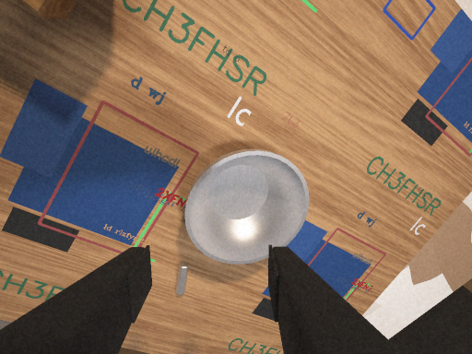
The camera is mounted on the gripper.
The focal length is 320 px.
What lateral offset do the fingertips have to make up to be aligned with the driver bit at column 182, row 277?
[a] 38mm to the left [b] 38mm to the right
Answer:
a
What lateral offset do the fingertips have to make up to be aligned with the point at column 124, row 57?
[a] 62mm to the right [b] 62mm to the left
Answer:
b
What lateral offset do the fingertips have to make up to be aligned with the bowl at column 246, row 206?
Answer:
18mm to the right.
